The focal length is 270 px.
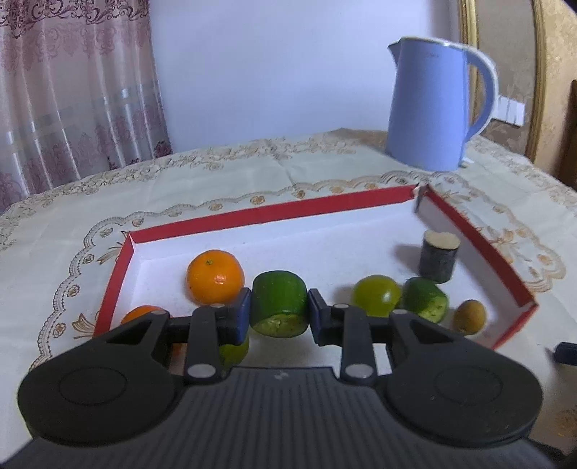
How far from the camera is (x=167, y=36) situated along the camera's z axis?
2.827ft

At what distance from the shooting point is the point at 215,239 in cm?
25.1

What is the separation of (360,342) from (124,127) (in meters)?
1.189

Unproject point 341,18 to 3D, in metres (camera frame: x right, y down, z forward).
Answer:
(0.216, -0.761, 0.737)

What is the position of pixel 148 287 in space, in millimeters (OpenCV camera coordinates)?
(-119, 52, 215)

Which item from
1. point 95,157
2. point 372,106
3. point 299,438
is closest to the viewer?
point 299,438

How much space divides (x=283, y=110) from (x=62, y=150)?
84.1 centimetres

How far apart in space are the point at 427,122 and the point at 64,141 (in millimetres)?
983

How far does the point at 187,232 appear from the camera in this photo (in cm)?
24.3

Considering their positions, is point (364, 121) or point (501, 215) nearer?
point (501, 215)

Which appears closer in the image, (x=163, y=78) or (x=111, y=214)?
(x=111, y=214)

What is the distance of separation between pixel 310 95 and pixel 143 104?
742 mm

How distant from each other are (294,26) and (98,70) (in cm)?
76.5

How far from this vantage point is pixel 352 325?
8.7 centimetres

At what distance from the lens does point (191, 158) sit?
1.580 ft

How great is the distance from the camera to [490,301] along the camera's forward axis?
6.88 inches

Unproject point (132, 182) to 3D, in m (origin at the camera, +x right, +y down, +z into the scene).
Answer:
(-0.258, -0.080, 0.412)

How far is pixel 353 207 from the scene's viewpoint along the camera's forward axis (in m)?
0.270

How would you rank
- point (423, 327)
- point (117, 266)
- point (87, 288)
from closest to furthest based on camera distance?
point (423, 327)
point (117, 266)
point (87, 288)

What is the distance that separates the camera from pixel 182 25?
0.826 m

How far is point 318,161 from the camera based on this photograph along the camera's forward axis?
0.434 metres

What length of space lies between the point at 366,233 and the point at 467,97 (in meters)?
0.346

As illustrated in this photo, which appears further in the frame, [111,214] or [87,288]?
[111,214]
